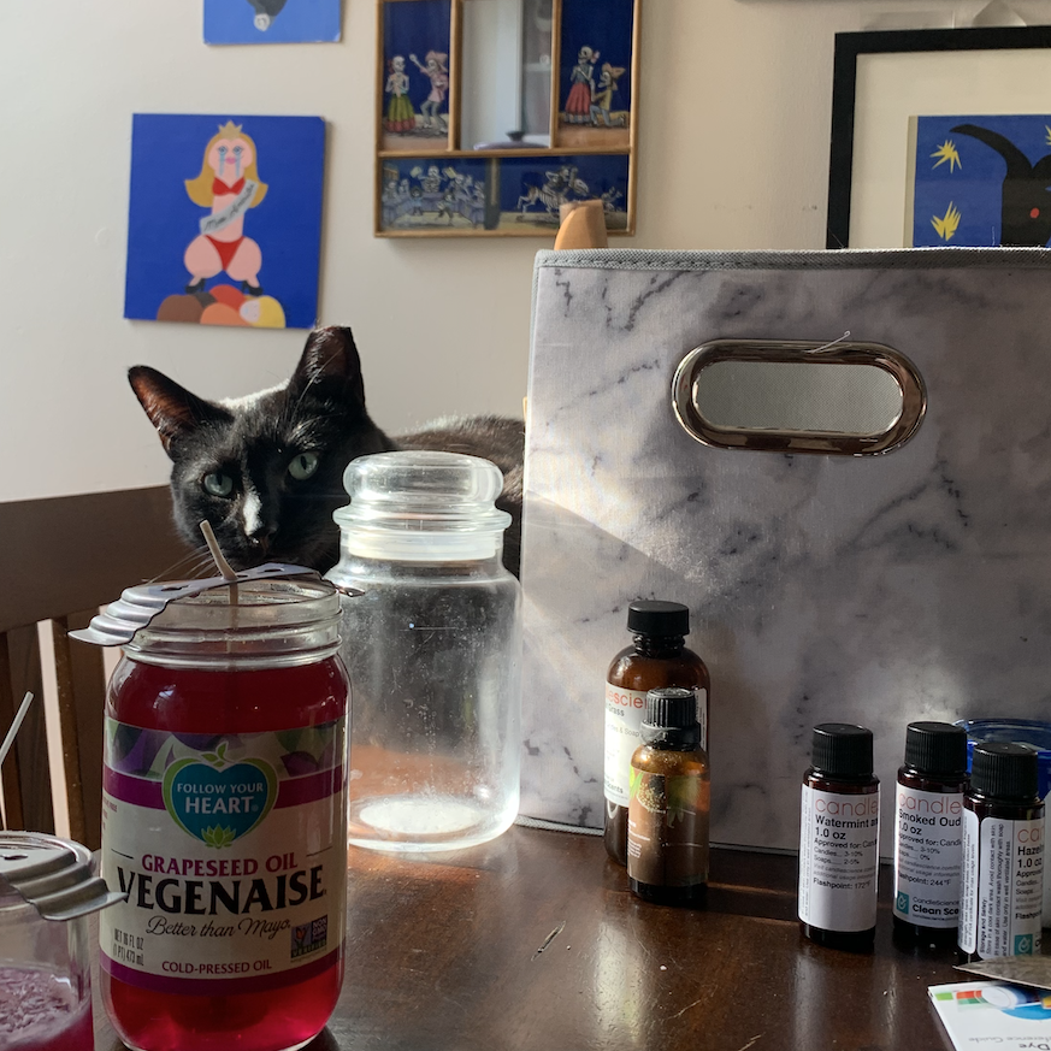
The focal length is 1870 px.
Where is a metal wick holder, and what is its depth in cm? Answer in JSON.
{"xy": [11, 861], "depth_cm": 57.0}
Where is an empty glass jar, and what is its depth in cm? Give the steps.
Location: (431, 653)
Edge pixels: (419, 449), (438, 845)
Apparent span = √((438 − 419)² + (845 − 449)²) = 396 px
True span ≈ 19.1 cm
Distance = focal length × true span / apparent span = 1870 × 19.1 / 396 = 90.2 cm
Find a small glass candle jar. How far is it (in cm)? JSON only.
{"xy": [225, 825], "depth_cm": 60.0}
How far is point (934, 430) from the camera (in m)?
0.809
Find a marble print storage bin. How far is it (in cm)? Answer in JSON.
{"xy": [810, 526], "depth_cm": 82.5}
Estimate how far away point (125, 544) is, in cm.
125.5
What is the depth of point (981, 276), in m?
0.806
